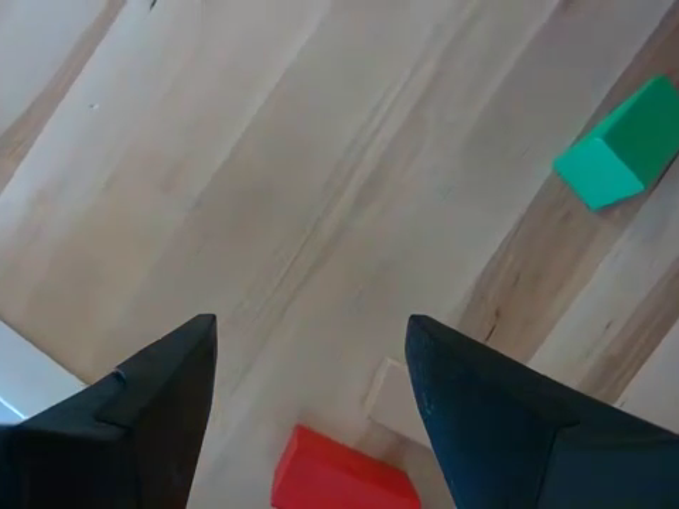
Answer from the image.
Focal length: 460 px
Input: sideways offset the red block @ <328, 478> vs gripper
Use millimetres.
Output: Right 12 millimetres.
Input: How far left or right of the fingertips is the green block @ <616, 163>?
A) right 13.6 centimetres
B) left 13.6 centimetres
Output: A)
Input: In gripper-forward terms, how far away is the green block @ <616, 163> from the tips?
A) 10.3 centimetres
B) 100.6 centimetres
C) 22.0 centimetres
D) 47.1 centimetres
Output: A)
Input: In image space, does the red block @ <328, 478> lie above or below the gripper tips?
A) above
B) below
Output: B)
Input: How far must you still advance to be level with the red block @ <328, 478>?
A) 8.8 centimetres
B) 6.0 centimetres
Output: B)
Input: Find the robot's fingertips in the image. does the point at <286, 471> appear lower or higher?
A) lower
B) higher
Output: A)
